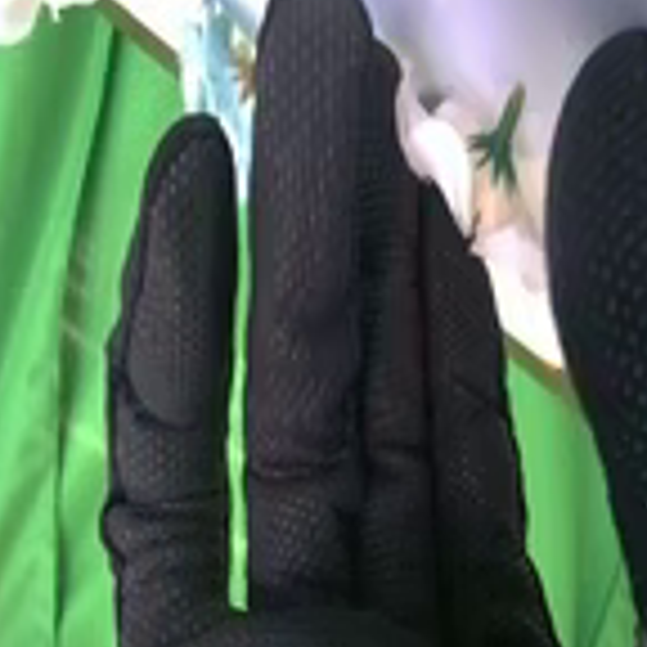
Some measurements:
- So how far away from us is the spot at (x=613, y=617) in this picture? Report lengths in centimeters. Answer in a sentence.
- The depth of the spot at (x=613, y=617) is 119.8cm.
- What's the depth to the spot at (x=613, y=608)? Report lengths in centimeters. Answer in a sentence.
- The photo places the spot at (x=613, y=608) at a depth of 119.8cm.
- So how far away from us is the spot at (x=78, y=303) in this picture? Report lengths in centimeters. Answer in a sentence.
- The estimated depth of the spot at (x=78, y=303) from the camera is 115.4cm.
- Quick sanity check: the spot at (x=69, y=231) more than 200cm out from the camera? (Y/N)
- N.
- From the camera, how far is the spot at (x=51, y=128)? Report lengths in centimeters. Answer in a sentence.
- In this image, the depth of the spot at (x=51, y=128) is roughly 114.7cm.
